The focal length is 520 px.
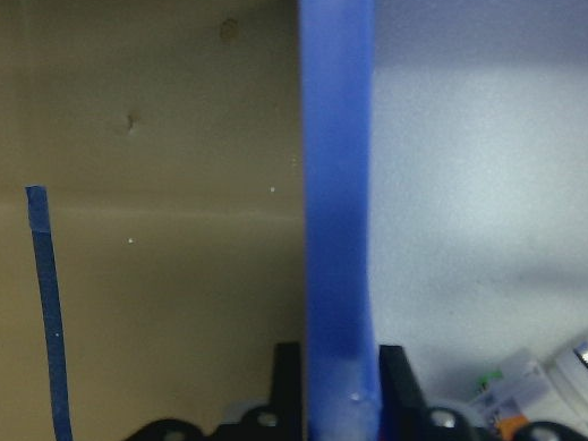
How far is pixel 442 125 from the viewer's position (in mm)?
205

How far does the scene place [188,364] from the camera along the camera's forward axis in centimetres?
25.0

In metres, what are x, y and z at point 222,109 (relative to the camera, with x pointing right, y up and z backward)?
(-0.029, 0.046, -0.215)

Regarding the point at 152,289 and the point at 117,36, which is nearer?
the point at 117,36

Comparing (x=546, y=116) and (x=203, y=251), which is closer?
(x=546, y=116)

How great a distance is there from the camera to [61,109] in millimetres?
223

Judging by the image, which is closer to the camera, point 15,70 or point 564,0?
point 564,0

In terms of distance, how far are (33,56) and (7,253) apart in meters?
0.091

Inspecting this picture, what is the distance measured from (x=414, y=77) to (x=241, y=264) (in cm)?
10.7

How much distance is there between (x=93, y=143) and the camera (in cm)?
22.6

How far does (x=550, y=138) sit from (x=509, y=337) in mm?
84

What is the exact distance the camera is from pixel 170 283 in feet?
0.788

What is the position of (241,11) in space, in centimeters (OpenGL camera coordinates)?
(-2.0, 8.1, -20.3)

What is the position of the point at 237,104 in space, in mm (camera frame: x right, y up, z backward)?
(-23, 47, -214)

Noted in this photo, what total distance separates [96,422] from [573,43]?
271 millimetres

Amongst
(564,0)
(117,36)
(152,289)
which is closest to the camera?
(564,0)

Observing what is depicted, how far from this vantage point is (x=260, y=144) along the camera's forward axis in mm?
217

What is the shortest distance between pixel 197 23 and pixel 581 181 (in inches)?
6.41

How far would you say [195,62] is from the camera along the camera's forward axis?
211 mm

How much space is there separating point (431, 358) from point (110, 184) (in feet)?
0.526

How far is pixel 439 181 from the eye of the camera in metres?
0.210

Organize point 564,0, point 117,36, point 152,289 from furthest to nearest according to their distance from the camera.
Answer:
point 152,289 > point 117,36 > point 564,0

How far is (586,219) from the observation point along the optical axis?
207 mm
